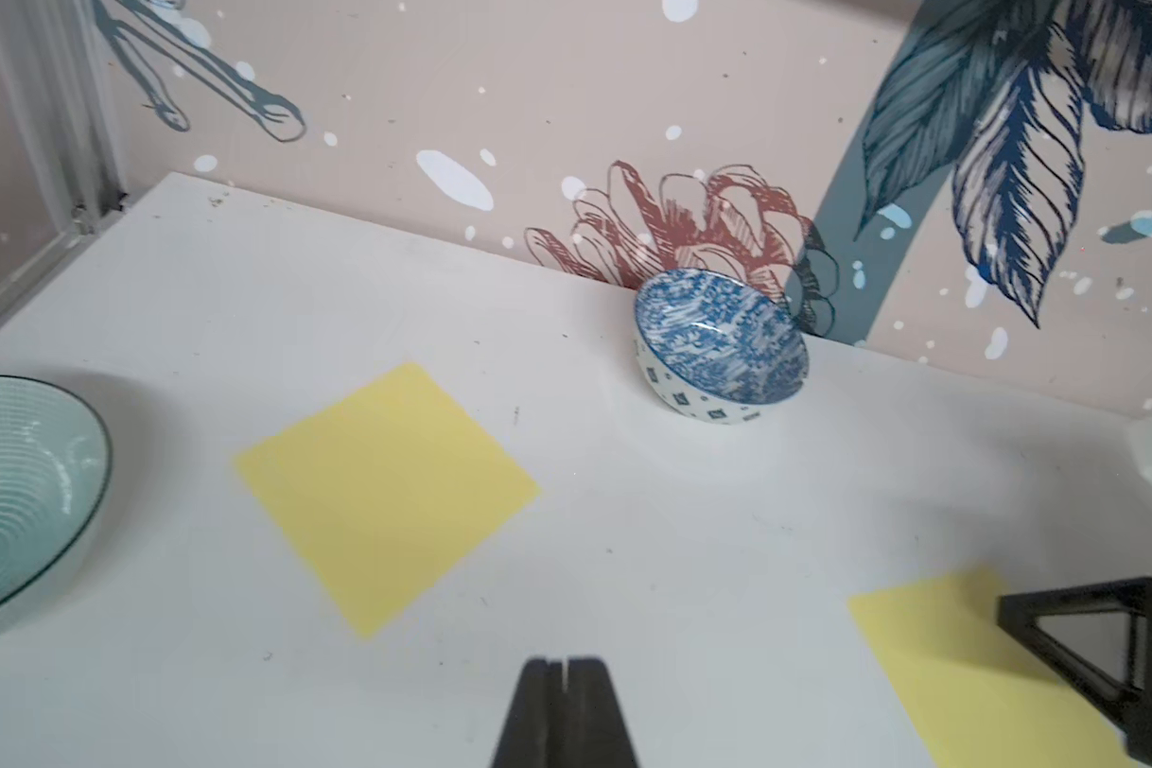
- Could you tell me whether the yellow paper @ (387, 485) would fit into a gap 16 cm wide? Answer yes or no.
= yes
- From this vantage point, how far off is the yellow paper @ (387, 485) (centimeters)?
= 34.6
